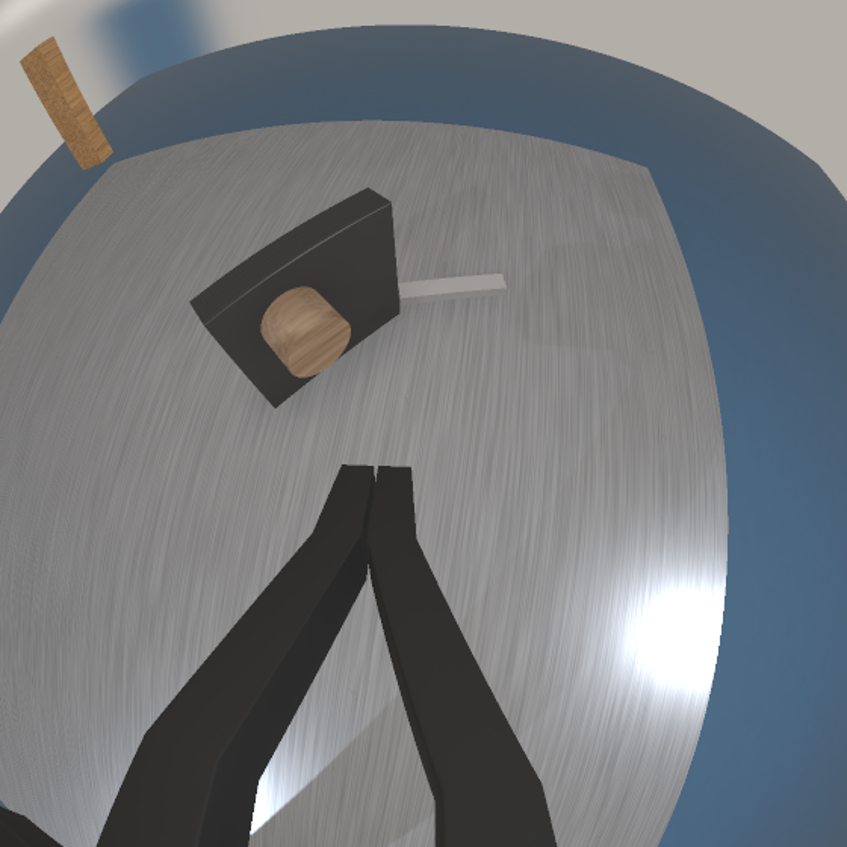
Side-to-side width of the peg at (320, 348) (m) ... 0.04
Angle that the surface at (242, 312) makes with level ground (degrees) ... 90
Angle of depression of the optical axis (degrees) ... 70
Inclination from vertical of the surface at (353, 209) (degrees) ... 90
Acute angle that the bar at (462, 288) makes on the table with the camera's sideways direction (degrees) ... 9
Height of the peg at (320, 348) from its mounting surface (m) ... 0.03
